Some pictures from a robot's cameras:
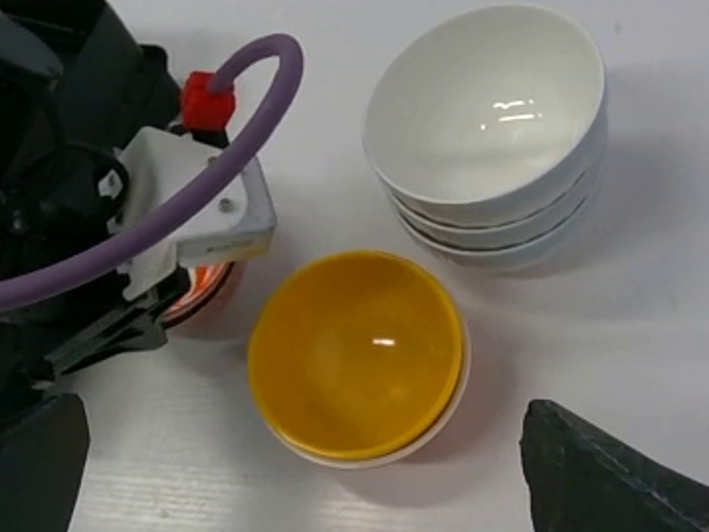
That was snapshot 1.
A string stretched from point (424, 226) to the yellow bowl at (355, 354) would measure 0.082 metres.
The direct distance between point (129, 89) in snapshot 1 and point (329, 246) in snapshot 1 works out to 0.179 metres.
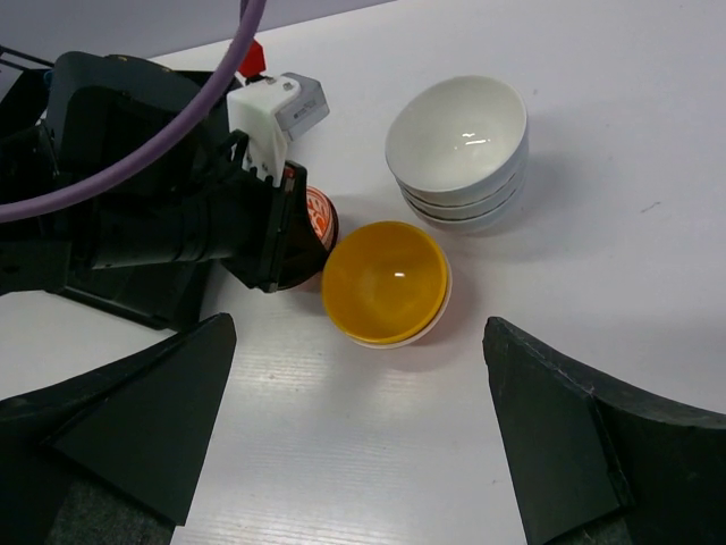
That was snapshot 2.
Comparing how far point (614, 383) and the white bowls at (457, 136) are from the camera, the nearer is point (614, 383).
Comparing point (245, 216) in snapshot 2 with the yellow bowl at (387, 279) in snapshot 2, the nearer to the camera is point (245, 216) in snapshot 2.
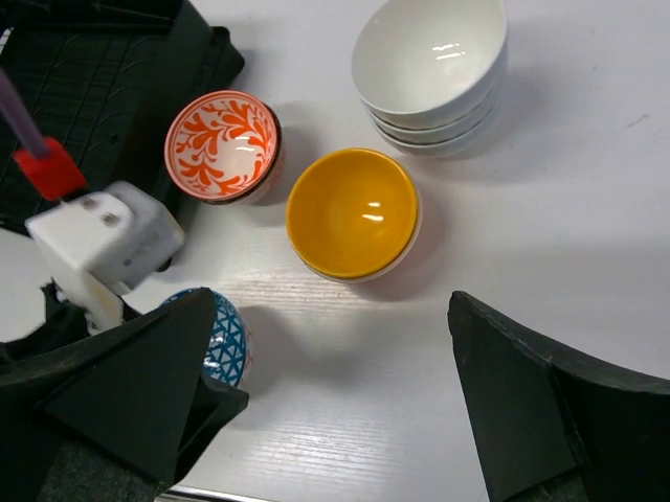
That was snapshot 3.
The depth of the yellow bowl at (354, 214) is 0.376 metres.
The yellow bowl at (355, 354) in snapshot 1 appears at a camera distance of 0.429 metres.
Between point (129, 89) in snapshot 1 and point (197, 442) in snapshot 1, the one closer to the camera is point (197, 442) in snapshot 1.
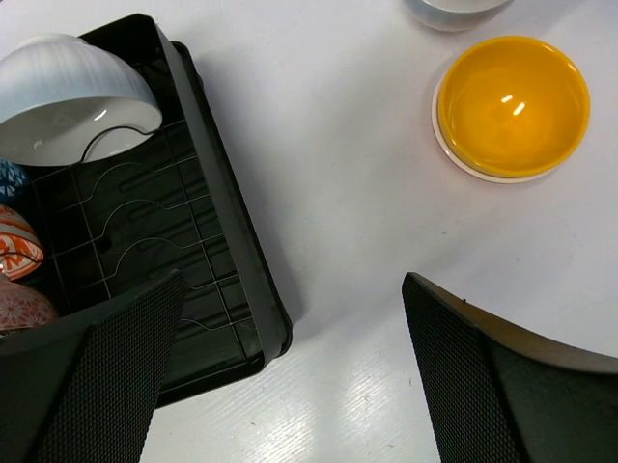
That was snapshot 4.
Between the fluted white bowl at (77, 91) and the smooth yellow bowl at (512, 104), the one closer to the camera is the fluted white bowl.
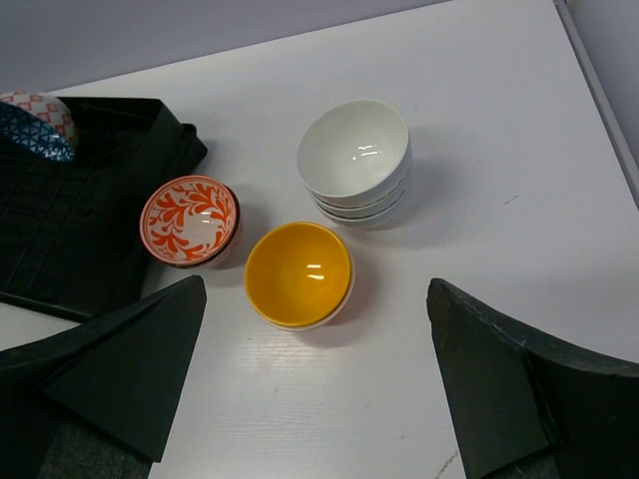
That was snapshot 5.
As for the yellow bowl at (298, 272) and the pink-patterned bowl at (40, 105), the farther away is the pink-patterned bowl.
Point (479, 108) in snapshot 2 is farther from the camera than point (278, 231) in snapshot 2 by 0.054 metres.
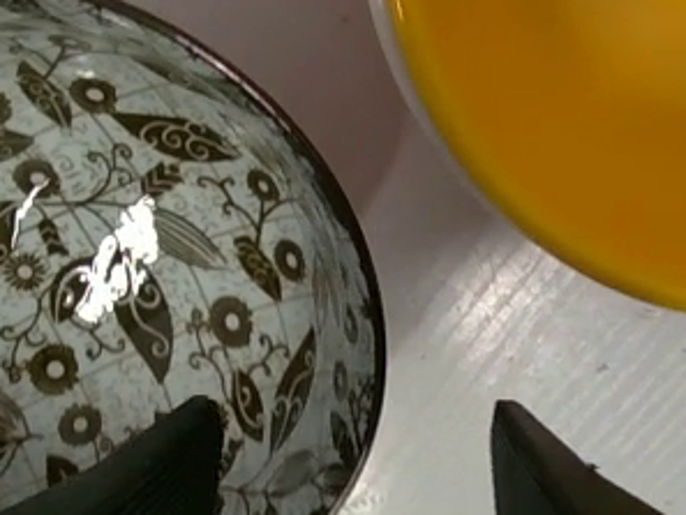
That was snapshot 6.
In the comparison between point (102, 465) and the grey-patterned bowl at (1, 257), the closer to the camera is point (102, 465).
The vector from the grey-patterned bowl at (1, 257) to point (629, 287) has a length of 0.129 metres.
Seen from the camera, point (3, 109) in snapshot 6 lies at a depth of 0.172 metres.
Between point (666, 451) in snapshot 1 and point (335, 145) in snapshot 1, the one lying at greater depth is point (335, 145) in snapshot 1.
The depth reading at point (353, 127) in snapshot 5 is 0.416 metres.
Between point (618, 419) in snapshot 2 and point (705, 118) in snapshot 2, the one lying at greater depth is point (705, 118) in snapshot 2.
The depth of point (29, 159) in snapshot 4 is 0.298 metres.
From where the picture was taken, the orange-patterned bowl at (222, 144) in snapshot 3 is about 0.441 metres away.
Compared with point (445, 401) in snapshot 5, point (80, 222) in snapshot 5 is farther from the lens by 0.180 metres.
